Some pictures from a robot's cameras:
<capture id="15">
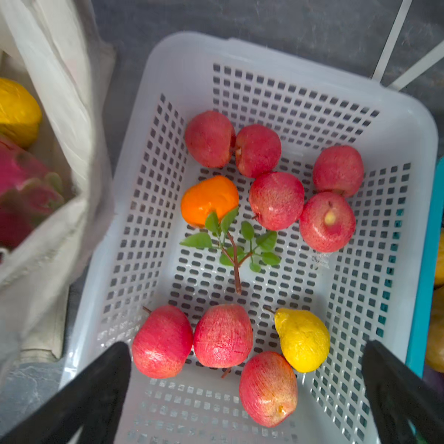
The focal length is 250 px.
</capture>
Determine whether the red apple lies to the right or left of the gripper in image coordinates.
Right.

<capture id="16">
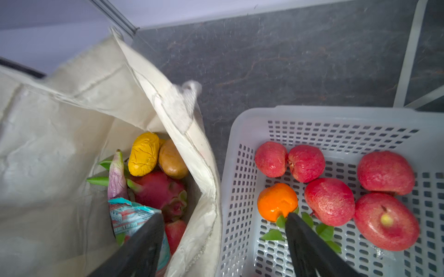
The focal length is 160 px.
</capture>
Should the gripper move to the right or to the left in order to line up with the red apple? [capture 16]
Right.

